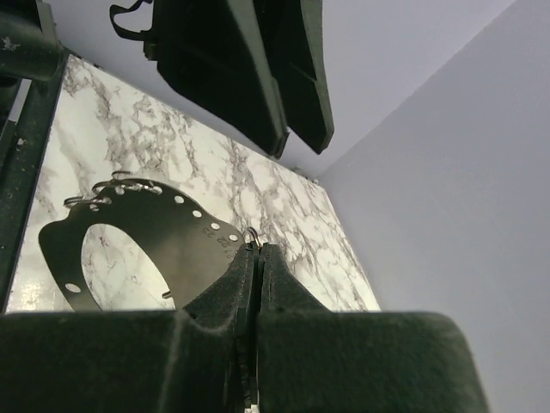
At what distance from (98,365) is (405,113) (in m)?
0.98

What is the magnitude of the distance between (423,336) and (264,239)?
1.965 ft

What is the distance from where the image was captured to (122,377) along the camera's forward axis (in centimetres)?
2.9

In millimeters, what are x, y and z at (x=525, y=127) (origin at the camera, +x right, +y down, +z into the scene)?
(508, -166, 682)

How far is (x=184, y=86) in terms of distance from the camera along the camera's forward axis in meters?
0.17

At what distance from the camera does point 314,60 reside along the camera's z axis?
16.9 cm

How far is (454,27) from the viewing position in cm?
78.4

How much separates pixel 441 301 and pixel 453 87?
1.693 feet

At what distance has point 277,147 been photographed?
152 mm

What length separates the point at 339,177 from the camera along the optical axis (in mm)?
1009

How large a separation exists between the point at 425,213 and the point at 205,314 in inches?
31.54

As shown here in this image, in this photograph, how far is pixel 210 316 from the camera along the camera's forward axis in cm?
7.3

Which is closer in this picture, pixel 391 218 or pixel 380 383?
pixel 380 383

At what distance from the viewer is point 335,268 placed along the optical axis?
0.76m

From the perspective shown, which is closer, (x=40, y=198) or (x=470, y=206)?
(x=40, y=198)

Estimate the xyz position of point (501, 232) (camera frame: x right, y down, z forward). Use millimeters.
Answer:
(445, 47, 663)

